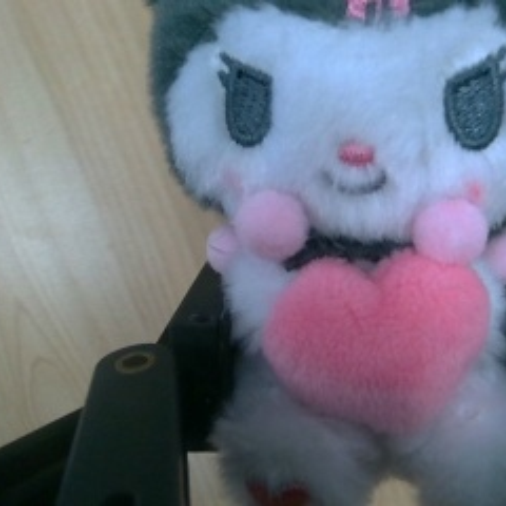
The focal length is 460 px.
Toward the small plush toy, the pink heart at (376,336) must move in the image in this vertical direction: up.
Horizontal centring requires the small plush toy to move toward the left.
